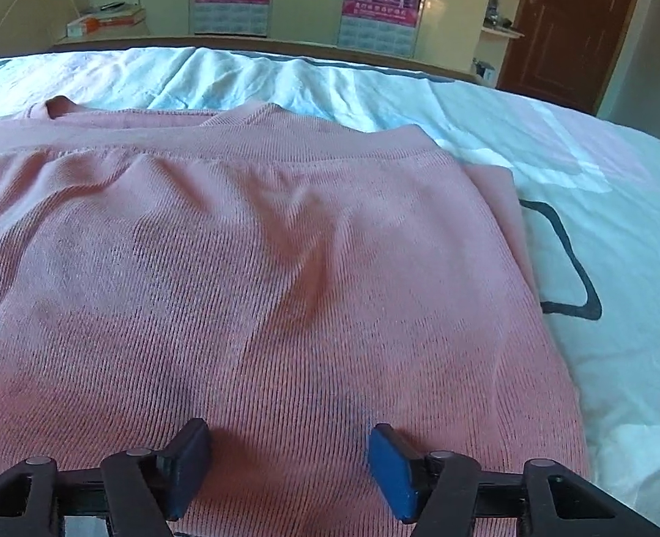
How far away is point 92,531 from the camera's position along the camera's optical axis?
0.329 feet

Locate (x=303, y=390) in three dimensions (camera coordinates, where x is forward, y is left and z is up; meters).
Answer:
(0.156, 0.009, -0.043)

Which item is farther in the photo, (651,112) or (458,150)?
(651,112)

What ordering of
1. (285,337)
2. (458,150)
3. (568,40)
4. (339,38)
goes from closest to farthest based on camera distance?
(285,337)
(458,150)
(339,38)
(568,40)

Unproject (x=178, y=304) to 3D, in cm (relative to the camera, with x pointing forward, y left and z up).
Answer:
(17.6, 6.1, -1.4)

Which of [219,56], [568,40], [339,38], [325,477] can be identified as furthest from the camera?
[568,40]

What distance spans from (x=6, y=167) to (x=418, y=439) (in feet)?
0.913

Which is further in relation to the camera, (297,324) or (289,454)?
(297,324)

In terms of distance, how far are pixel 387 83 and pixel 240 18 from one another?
6.876 ft

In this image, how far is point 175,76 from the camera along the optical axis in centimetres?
38.9

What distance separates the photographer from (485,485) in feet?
0.269

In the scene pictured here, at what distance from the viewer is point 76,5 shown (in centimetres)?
180.9

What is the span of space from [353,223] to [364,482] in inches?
5.20

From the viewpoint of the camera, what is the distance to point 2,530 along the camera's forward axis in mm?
47

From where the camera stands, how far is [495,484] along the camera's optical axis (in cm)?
8.2

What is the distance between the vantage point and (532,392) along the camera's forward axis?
0.165 m

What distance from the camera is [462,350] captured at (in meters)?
0.179

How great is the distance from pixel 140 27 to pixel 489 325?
2470mm

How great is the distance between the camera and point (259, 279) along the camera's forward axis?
0.631 feet

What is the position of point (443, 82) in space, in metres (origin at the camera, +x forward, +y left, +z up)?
(0.459, -0.126, 0.205)

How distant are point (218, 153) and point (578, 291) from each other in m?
0.230

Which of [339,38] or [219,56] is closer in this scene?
[219,56]

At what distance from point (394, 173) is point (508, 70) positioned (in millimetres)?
2998
